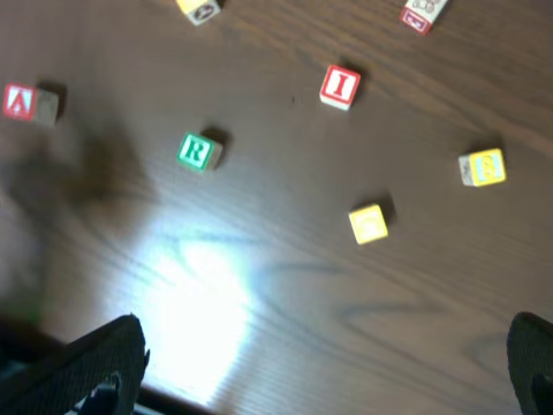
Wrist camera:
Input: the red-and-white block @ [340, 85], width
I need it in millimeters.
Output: 31 mm.
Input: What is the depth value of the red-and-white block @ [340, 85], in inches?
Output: 13.6 in.
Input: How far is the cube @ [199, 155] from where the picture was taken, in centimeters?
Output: 35.5 cm.
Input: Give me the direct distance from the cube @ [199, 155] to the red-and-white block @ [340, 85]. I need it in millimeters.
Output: 147 mm.
